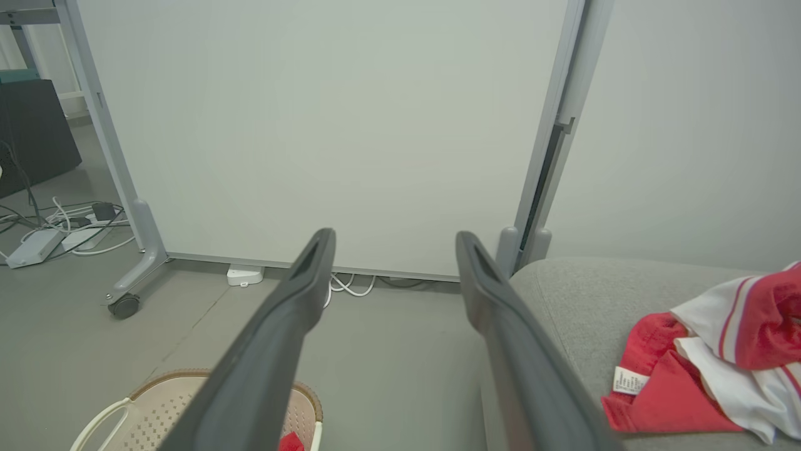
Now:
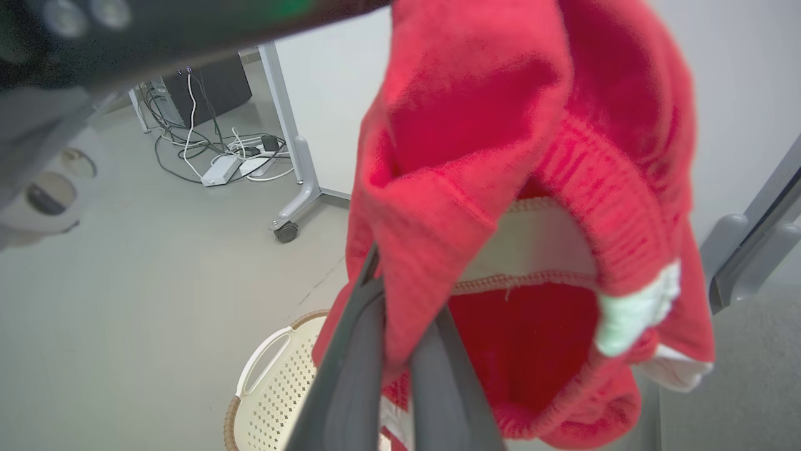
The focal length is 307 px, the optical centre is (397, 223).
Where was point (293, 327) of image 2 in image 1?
[131, 397]
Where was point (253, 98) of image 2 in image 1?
[83, 163]
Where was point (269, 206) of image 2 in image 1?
[102, 280]
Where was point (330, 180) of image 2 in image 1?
[180, 243]
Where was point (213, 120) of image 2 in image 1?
[26, 190]
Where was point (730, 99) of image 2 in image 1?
[483, 151]
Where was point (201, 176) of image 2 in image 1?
[7, 257]
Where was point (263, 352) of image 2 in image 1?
[93, 430]
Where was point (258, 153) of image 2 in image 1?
[87, 223]
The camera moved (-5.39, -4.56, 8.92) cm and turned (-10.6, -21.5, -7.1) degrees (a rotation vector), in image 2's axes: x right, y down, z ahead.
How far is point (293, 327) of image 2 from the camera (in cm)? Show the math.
Match in image 1: (131, 397)
Lens distortion: too large to triangulate
Depth ≈ 48.5 cm
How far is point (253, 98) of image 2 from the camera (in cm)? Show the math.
Match in image 1: (83, 163)
Lens distortion: too large to triangulate
Depth ≈ 201.1 cm
